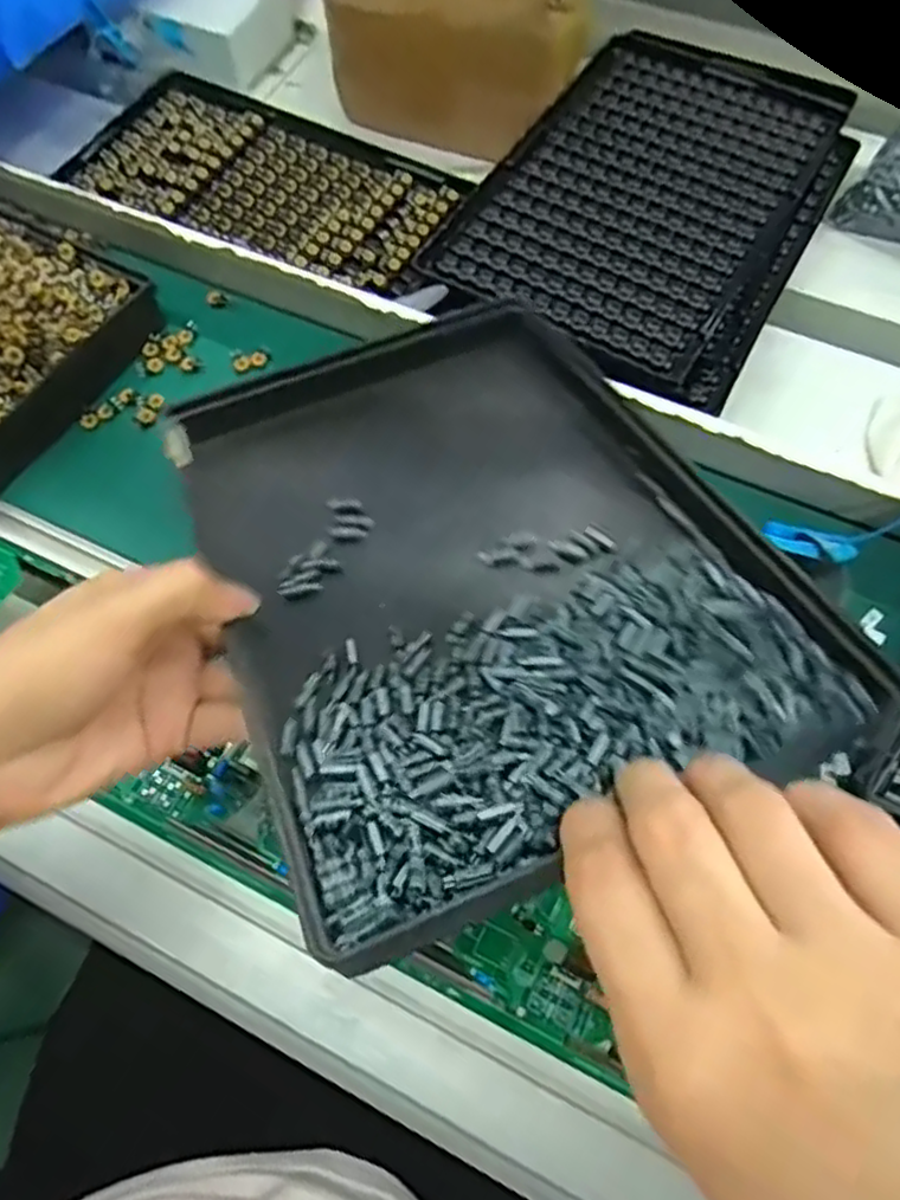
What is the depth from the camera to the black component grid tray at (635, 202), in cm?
63.0
